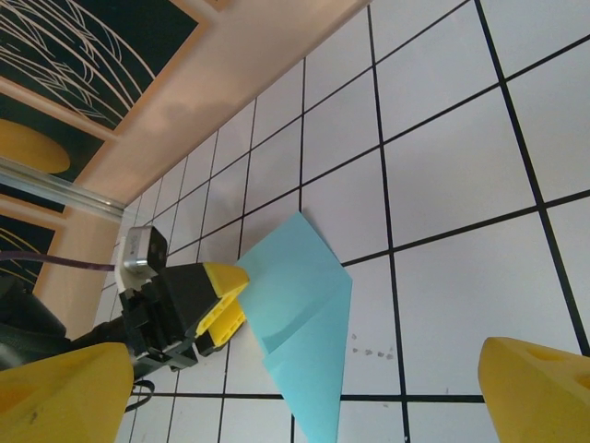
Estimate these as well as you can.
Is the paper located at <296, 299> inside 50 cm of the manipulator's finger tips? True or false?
True

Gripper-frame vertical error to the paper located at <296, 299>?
12.6 cm down

